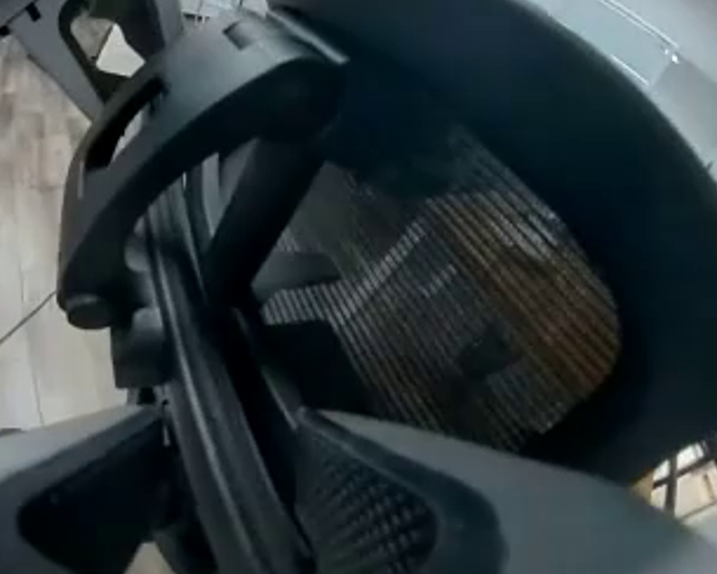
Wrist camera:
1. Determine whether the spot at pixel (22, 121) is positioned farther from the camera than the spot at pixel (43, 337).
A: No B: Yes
B
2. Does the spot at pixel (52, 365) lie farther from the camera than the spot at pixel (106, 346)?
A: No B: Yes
A
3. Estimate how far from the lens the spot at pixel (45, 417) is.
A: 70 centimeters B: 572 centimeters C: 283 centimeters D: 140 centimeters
A
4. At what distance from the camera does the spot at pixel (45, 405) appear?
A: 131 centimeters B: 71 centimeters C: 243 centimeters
B
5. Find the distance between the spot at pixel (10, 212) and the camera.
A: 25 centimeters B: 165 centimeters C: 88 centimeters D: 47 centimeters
C
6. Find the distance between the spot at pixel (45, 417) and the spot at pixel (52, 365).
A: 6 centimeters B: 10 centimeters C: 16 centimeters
C
